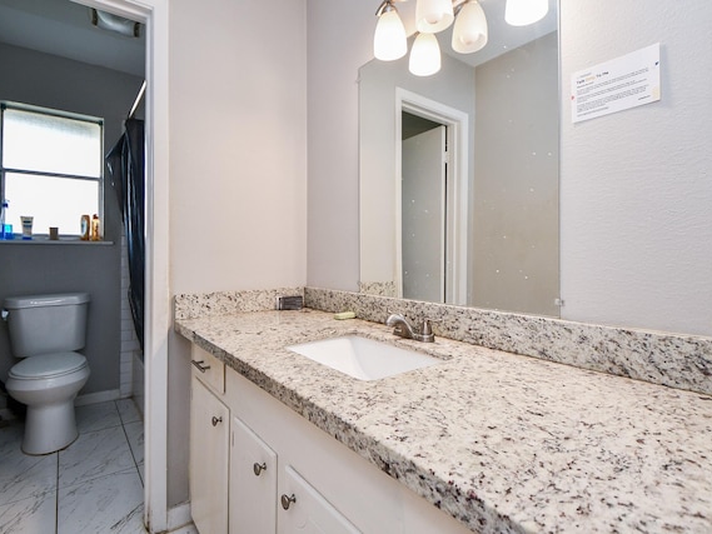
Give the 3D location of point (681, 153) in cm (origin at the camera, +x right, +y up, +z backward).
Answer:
(63, 22, -68)

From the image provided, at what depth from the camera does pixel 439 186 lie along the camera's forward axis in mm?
1207

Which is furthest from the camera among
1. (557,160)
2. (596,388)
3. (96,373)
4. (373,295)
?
(96,373)

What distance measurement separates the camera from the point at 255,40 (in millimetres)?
1593

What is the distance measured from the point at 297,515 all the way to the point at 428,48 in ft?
4.47

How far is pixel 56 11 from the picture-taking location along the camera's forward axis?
2.02 metres

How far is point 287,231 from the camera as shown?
170 cm

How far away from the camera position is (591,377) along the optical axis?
72cm

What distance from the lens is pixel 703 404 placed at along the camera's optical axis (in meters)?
0.58

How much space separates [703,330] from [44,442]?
9.09 feet

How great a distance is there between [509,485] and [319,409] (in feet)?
1.02

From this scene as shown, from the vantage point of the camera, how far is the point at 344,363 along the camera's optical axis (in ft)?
3.76

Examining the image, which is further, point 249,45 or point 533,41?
point 249,45

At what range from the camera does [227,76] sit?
59.5 inches

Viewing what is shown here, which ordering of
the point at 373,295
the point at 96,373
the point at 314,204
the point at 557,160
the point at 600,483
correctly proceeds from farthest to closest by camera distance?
the point at 96,373 → the point at 314,204 → the point at 373,295 → the point at 557,160 → the point at 600,483

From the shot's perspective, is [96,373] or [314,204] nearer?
[314,204]

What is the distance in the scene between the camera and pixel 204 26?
146cm

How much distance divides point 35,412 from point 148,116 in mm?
1747

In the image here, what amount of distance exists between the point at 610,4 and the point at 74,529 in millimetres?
2384

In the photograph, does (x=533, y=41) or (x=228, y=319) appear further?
(x=228, y=319)

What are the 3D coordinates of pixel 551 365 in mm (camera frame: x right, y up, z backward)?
(444, -224, -800)

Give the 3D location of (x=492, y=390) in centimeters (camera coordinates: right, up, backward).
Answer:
(25, -23, -65)

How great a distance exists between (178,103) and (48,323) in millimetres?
1782
